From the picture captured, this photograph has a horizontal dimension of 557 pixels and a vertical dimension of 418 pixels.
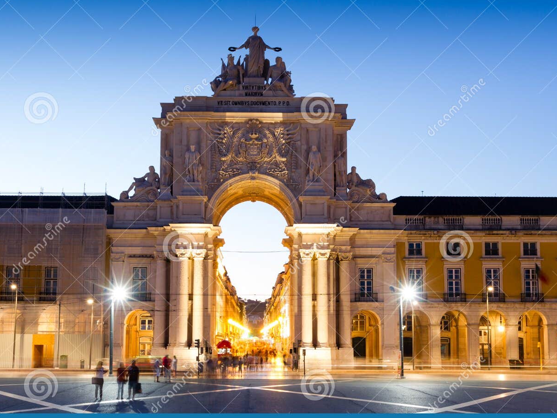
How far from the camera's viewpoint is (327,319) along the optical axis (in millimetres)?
67747

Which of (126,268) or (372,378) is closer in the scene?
(372,378)

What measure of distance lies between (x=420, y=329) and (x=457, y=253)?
7.25m

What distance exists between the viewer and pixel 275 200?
244ft

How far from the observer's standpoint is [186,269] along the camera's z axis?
223 ft

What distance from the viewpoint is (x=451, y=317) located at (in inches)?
2875

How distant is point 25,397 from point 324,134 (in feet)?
133

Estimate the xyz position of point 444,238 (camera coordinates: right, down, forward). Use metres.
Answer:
(14.44, 2.53, 72.59)

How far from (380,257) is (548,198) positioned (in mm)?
19104

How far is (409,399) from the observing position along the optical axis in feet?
121

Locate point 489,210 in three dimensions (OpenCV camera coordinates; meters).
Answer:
(19.25, 0.09, 76.32)

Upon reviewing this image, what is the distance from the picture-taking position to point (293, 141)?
70.2 m

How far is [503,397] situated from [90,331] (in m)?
38.5

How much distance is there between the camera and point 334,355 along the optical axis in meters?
67.2

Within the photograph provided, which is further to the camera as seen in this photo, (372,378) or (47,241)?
(47,241)

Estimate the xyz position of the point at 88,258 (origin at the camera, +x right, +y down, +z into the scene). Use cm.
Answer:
(-1596, 412, 6904)

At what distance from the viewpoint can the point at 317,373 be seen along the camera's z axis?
58099 millimetres

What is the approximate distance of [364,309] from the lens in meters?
70.7

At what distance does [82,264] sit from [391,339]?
26.7m

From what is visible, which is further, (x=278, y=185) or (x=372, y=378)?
(x=278, y=185)

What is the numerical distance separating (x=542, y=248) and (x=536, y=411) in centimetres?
4364
